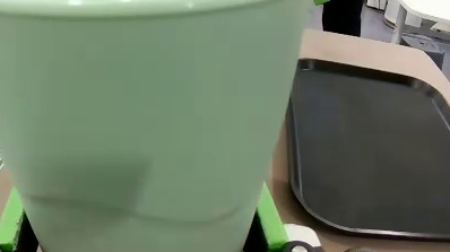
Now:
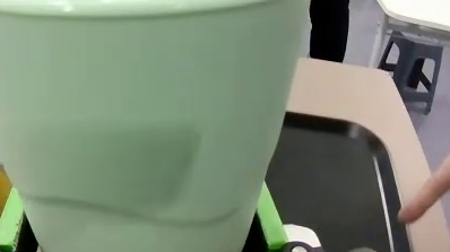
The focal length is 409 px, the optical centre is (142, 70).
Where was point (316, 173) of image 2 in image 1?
[398, 108]
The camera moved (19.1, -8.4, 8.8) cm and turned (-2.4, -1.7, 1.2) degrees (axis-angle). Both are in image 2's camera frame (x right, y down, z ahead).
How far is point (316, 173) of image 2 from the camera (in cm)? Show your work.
Match in image 1: (398, 108)
Lens distortion: too large to triangulate
Estimated depth ≈ 39.4 cm
